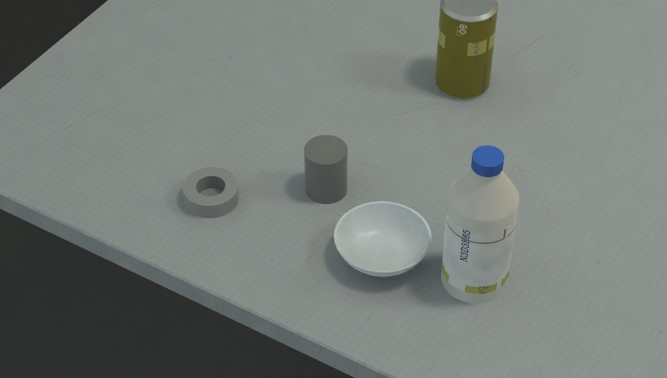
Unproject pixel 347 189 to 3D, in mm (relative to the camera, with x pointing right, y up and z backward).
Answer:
(15, 0, -1397)

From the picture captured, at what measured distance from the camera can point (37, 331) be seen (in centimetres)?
237.3

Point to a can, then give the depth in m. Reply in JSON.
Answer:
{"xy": [465, 46], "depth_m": 1.448}

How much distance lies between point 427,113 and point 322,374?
0.93 meters

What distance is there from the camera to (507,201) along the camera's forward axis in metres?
1.20

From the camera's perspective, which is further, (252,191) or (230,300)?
(252,191)

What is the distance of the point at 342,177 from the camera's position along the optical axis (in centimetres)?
136.7

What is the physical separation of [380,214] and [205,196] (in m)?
0.19

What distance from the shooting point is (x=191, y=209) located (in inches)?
53.97

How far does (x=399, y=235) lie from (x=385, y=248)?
22 mm

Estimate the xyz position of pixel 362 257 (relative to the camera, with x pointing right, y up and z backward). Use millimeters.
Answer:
(31, -72, -1321)

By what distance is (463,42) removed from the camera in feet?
4.74

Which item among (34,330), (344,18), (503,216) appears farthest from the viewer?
(34,330)

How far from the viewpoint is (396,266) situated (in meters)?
1.31

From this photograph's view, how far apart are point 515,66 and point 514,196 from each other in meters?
0.38

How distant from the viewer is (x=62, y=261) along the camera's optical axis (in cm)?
249.9

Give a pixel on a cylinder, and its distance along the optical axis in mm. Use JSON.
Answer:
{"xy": [326, 169], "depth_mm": 1347}

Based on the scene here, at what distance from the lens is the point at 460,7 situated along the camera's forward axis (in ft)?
4.71

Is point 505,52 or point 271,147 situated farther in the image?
point 505,52
